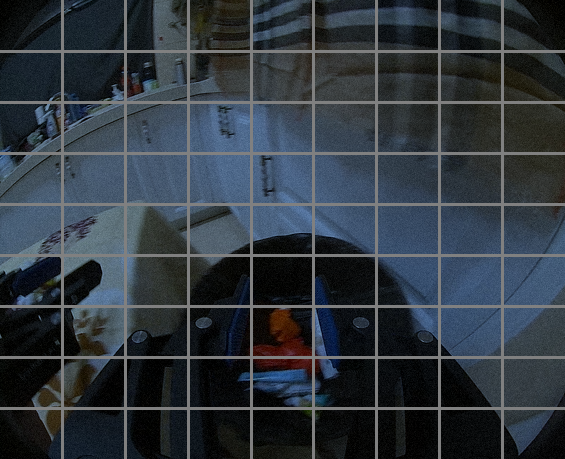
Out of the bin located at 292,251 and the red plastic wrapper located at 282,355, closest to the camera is the red plastic wrapper.
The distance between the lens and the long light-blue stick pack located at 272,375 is 9 in.
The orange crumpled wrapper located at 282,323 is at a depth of 12 in.
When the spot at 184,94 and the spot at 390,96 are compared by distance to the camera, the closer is the spot at 390,96.
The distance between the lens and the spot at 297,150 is 17 in.
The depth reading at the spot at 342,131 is 12 in.
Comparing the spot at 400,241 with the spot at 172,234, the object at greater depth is the spot at 172,234.
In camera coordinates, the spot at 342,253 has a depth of 12 in.
